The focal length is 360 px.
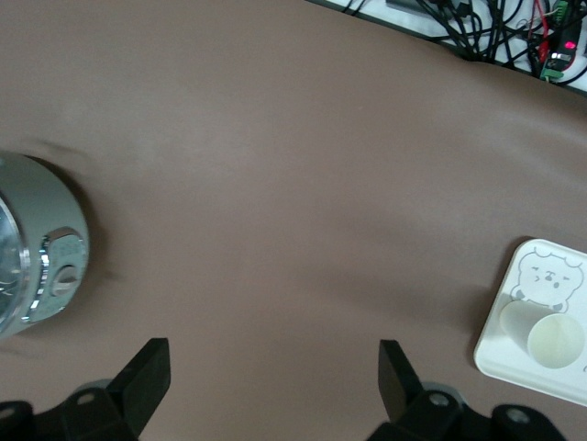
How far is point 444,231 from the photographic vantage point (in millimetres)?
522

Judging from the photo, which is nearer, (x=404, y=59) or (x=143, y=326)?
(x=404, y=59)

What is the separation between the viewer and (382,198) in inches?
20.32

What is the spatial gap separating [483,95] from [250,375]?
21.08 inches

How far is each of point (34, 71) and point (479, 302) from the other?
0.724 m

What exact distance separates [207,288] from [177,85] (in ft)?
0.959

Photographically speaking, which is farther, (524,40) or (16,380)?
(16,380)

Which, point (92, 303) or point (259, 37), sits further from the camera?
point (92, 303)

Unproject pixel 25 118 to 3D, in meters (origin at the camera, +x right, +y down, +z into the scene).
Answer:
(-0.384, -0.149, 0.499)

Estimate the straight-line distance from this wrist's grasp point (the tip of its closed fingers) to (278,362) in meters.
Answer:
0.406

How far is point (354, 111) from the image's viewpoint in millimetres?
502

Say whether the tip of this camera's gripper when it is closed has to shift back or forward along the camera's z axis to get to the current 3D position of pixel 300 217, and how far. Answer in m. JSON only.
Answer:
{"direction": "forward", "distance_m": 0.354}

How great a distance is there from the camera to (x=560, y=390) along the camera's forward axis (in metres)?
0.550

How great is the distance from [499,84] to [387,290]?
1.102 feet

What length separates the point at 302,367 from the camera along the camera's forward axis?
1.781 feet

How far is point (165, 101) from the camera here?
0.498 metres

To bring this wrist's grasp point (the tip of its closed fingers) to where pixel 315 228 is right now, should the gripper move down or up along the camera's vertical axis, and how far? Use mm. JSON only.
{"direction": "up", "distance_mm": 57}

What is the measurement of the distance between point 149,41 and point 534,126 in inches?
21.93

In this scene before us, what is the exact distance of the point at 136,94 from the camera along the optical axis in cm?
49.7

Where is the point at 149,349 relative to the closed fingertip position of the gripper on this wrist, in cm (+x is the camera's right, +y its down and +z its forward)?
(-4.7, -1.3, -2.6)

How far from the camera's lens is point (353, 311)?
534mm

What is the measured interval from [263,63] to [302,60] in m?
0.054

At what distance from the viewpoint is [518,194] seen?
1.696ft

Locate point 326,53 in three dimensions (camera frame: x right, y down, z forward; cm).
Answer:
(4.1, -23.8, 49.3)

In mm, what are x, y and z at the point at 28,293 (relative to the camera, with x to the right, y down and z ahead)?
(-302, 78, 398)
